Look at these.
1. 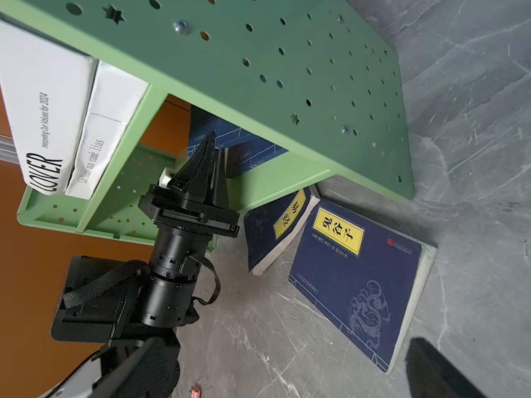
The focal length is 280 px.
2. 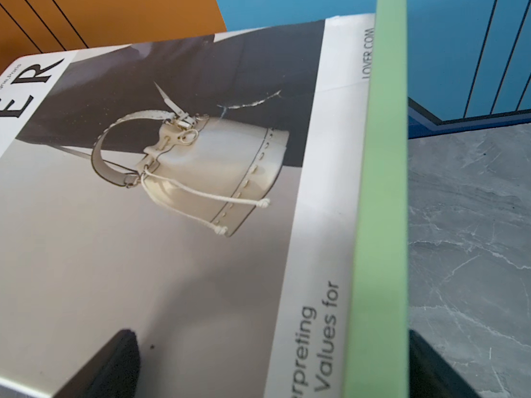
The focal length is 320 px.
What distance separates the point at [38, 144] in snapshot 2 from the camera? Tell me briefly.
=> About 173 mm.
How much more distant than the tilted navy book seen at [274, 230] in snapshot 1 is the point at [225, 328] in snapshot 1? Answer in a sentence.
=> That's about 80 mm.
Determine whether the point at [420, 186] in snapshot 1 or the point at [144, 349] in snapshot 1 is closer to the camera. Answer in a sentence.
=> The point at [144, 349] in snapshot 1 is nearer.
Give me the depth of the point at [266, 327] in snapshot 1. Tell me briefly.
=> Around 470 mm.
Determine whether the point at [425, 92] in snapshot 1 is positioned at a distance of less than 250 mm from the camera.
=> no
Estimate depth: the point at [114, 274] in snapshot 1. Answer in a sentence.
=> It's roughly 284 mm from the lens.
